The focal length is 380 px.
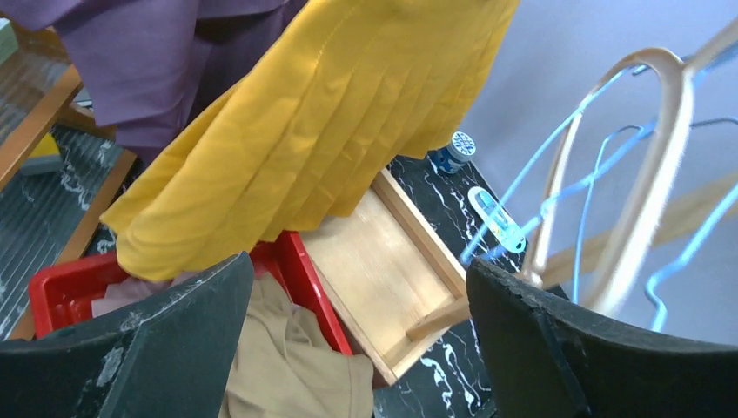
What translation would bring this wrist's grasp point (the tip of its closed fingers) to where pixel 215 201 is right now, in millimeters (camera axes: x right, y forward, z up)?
(-115, 151, 27)

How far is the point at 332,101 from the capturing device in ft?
0.98

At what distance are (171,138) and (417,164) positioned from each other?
1.710ft

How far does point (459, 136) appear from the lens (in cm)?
77.8

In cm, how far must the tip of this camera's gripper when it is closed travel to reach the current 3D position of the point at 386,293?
48.3

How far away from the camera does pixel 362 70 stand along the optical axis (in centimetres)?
30.6

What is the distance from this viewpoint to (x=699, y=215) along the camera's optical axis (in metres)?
0.27

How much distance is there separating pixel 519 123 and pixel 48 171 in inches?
32.09

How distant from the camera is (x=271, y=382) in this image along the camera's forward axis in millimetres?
333

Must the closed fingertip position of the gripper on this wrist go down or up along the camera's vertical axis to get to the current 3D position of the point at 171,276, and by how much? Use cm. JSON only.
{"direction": "down", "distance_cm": 4.4}

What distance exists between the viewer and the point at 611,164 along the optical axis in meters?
0.67

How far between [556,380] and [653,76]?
2.322 feet

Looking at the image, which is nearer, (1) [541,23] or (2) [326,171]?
(2) [326,171]

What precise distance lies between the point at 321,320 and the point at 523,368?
0.42m

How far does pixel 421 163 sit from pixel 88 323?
0.75 metres

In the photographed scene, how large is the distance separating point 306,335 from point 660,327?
664 millimetres

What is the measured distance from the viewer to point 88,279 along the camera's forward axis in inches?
16.38

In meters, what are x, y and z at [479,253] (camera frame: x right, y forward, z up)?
(0.233, 0.745, -0.081)

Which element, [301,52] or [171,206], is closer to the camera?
[301,52]

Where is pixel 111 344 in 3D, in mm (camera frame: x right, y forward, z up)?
(-44, 65, -23)

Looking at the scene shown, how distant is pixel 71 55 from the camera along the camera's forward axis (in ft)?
1.05

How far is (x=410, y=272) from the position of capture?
65.4cm

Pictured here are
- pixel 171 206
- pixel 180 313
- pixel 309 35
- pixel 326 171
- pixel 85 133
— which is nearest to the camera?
pixel 180 313

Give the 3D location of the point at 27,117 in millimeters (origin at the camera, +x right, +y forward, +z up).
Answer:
(-335, 371, 95)

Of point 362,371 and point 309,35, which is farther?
point 362,371

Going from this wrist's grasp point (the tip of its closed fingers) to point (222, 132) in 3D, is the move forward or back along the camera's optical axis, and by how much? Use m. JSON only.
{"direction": "forward", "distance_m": 0.112}

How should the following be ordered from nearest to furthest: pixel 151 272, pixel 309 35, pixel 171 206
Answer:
pixel 309 35, pixel 171 206, pixel 151 272
